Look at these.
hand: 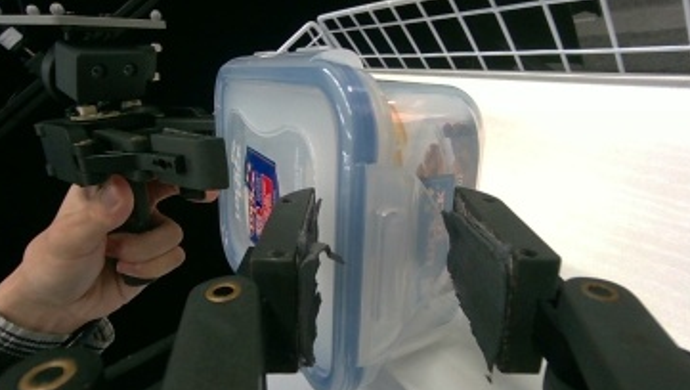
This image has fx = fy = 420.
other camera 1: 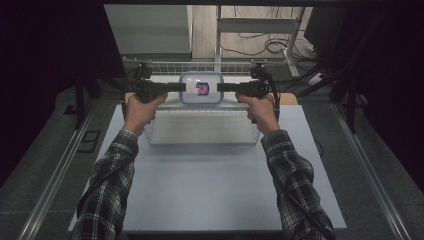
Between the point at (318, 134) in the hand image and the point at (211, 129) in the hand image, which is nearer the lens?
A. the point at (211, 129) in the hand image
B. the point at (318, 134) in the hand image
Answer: B. the point at (318, 134) in the hand image
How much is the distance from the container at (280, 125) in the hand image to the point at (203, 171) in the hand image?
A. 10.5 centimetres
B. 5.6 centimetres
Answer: B. 5.6 centimetres
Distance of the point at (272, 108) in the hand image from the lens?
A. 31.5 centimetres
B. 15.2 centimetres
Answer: B. 15.2 centimetres
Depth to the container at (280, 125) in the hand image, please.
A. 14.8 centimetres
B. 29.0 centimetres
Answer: A. 14.8 centimetres
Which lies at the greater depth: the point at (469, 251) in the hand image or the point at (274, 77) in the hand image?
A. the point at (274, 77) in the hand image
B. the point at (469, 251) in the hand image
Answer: A. the point at (274, 77) in the hand image
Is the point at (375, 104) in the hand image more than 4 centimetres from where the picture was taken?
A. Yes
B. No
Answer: A. Yes
